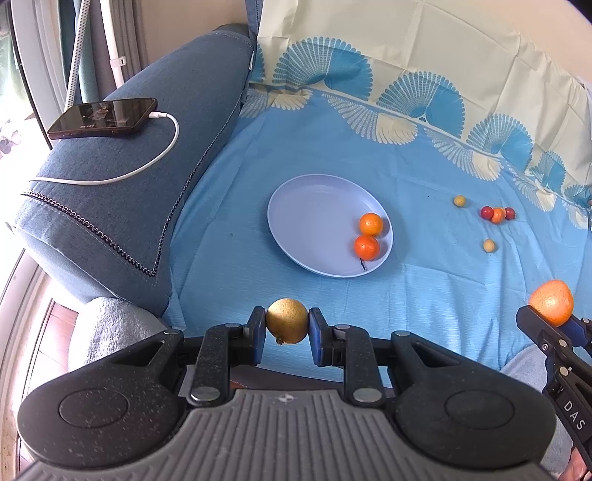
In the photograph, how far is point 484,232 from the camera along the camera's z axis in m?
0.47

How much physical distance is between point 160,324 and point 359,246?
0.28 meters

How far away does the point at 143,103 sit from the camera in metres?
0.28

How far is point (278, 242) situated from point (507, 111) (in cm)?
78.4

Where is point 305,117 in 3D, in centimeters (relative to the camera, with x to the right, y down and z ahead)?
(3.8, -29.1, 56.7)

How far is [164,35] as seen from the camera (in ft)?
2.21

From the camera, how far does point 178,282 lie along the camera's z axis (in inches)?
13.37

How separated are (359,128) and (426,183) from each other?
0.20 meters

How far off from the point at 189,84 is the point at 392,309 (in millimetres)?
464

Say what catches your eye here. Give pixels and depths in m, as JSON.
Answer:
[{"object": "yellow-brown fruit", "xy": [287, 321], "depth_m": 0.129}]

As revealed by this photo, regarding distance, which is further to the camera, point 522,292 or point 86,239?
point 522,292

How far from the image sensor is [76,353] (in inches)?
7.84

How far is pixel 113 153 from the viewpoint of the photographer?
0.820 feet

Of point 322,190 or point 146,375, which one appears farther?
point 322,190

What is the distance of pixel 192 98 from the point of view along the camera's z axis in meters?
0.37

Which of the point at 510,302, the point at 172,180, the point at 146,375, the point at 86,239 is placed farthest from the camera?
the point at 510,302

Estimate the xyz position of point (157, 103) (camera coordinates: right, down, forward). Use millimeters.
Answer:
(-169, -184, 288)

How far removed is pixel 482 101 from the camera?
54.8 centimetres
